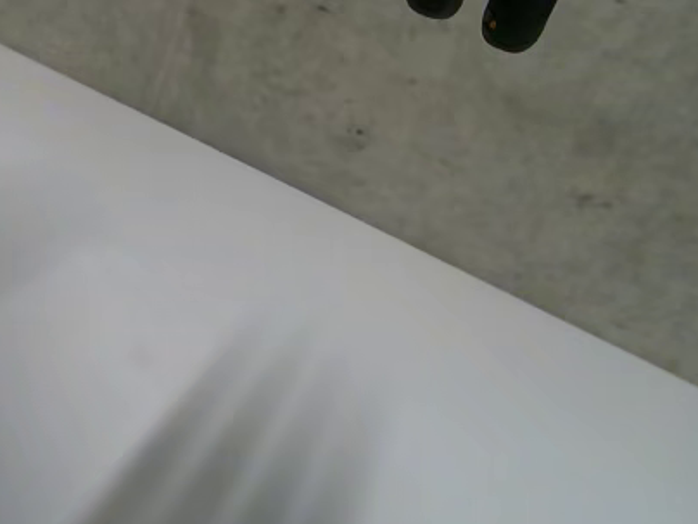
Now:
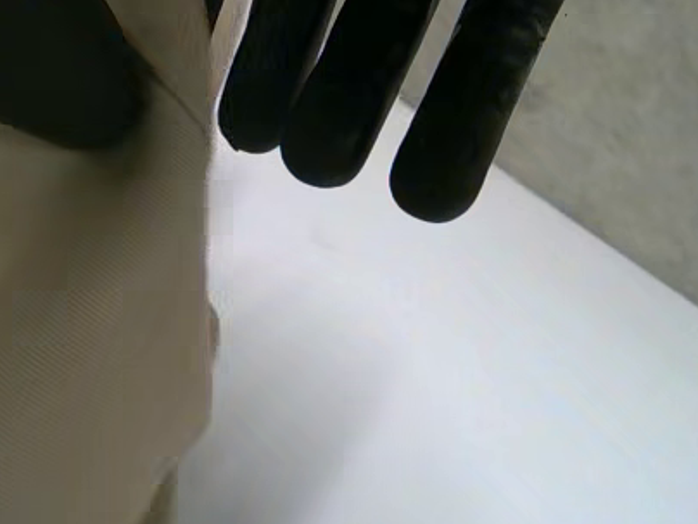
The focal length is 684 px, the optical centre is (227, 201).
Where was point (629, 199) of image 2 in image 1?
[468, 221]
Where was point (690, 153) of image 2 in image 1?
[512, 168]
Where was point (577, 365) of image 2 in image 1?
[437, 416]
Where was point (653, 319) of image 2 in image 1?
[509, 340]
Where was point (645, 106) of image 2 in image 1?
[463, 129]
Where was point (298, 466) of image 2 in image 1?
out of view
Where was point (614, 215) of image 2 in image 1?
[458, 238]
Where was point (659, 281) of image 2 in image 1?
[511, 295]
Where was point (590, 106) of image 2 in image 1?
[413, 137]
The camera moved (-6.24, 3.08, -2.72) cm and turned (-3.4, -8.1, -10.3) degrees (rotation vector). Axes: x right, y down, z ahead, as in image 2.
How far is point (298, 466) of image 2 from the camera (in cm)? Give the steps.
In image 1: out of view, so can't triangulate
Depth by eye ≈ 32.2 cm
